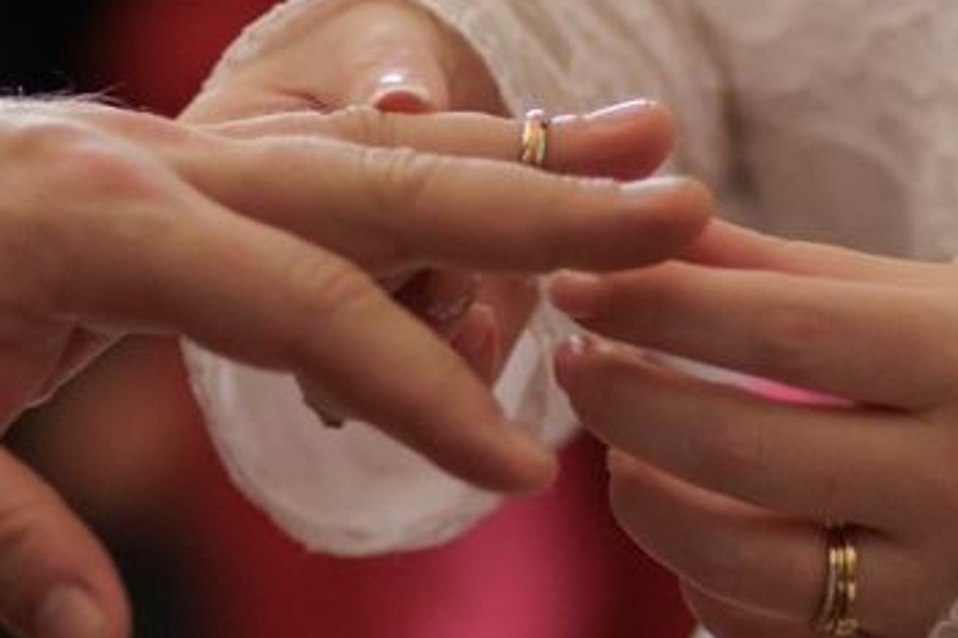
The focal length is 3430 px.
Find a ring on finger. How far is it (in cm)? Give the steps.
Position in the image: (838, 584)
Edges: (838, 636), (841, 527)
Apparent size = √((841 − 838)² + (636 − 527)²) = 109 px
Real size ≈ 1.9 cm
Distance from the camera = focal length × real size / apparent size = 3430 × 1.9 / 109 = 59.8 cm
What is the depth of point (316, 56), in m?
0.68
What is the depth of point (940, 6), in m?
0.70
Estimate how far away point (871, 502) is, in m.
0.58
